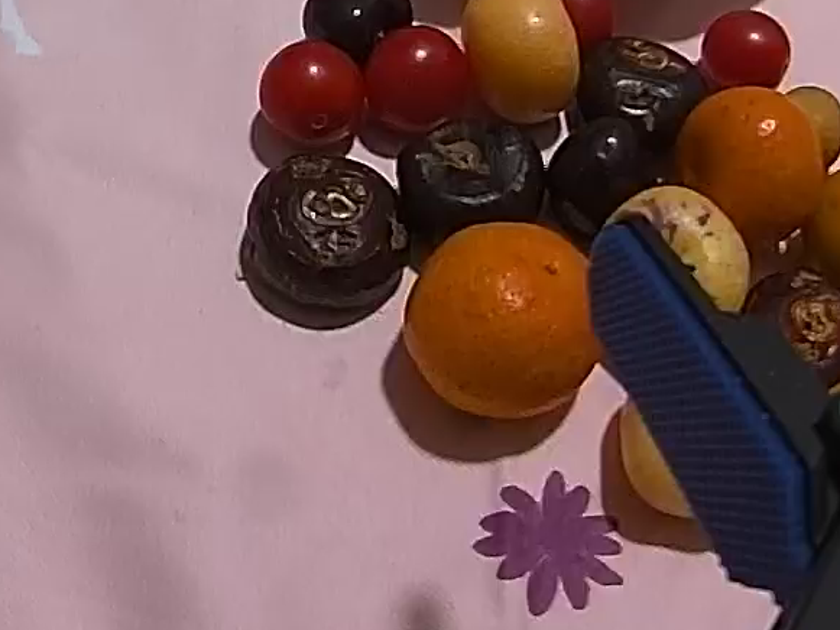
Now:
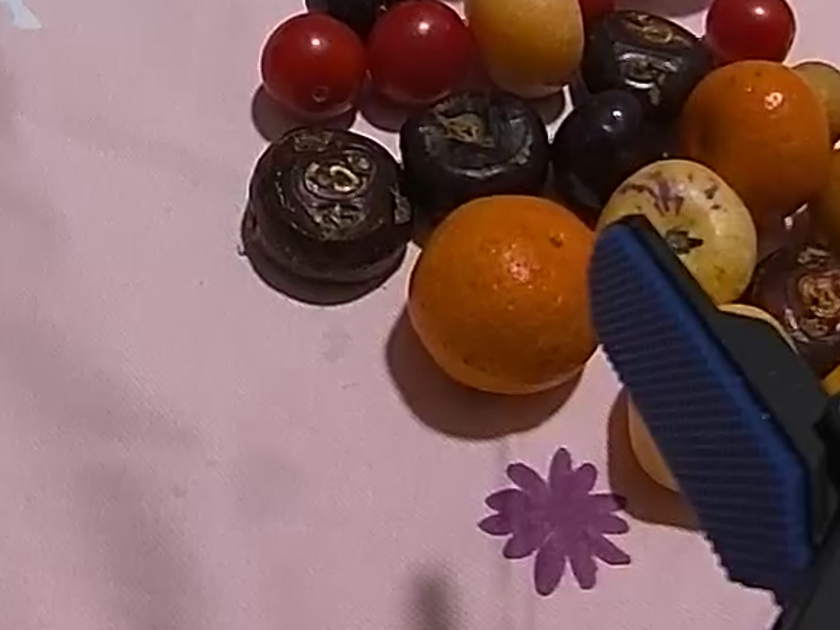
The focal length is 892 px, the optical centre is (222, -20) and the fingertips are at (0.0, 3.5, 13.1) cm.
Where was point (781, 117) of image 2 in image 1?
[775, 143]
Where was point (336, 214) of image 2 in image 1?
[333, 241]
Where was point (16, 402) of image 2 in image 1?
[19, 427]
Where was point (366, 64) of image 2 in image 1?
[363, 91]
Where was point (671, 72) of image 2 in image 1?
[666, 99]
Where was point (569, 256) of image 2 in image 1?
[564, 284]
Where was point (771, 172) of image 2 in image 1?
[764, 198]
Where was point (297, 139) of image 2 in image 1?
[295, 166]
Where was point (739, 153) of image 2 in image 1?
[733, 180]
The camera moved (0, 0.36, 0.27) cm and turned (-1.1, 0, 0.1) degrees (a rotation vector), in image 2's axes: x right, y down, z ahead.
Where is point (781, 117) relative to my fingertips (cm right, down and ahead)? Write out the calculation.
Match in image 1: (775, 143)
Lens distortion: too large to triangulate
Depth by eye ≈ 19.5 cm
Right of the camera ≈ 14.4 cm
Down from the camera ≈ 3.6 cm
Offset = (right, down, depth) - fingertips = (14.4, 3.6, 19.5) - (0.0, 3.5, 13.1) = (14.4, 0.1, 6.4) cm
Between the fingers? no
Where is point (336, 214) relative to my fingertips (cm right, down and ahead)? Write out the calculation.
Match in image 1: (333, 241)
Lens distortion: small
Without the rotation = (333, 241) rotated by (1.1, 0, -0.1) degrees = (333, 222)
Shift in y = 222 - 214 = 8 px, too small to triangulate
Depth by eye ≈ 20.8 cm
Right of the camera = (x - centre x) · depth / focal length = (336 - 222) · 20.8 / 892 = 2.7 cm
Down from the camera = (y - centre y) · depth / focal length = (214 - (-20)) · 20.8 / 892 = 5.5 cm
Offset = (right, down, depth) - fingertips = (2.7, 5.5, 20.8) - (0.0, 3.5, 13.1) = (2.7, 2.0, 7.7) cm
Between the fingers? no
